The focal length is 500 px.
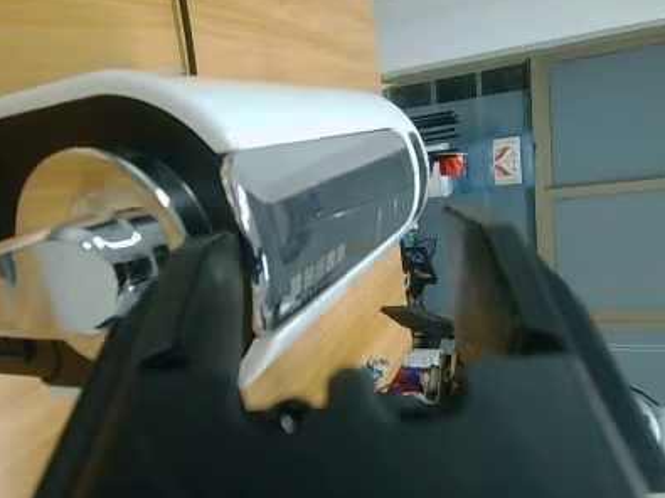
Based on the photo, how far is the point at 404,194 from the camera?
0.240 metres

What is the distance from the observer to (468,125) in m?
2.512

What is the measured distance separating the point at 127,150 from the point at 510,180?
245.7 centimetres

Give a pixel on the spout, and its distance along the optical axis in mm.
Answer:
[59, 271], 124 mm

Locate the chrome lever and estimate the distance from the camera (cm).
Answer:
[105, 271], 12.3 cm

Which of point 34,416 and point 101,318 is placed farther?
point 34,416

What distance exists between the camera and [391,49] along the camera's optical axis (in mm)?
2381

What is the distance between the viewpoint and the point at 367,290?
862 millimetres

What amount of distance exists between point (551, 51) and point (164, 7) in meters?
2.306

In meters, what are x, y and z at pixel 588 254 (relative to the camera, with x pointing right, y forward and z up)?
(1.233, 2.412, -0.029)

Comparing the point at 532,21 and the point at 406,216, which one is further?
the point at 532,21

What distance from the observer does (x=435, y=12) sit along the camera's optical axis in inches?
89.68

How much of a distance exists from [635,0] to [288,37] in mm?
1988

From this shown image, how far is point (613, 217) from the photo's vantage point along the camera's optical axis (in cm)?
234.2

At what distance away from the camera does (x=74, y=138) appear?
0.479ft

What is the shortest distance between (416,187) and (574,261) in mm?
2462

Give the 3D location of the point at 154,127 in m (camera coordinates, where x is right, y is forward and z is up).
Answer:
(-0.048, 0.135, 0.033)

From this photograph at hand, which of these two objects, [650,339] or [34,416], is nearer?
[34,416]

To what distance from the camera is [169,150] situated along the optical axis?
13.5 cm
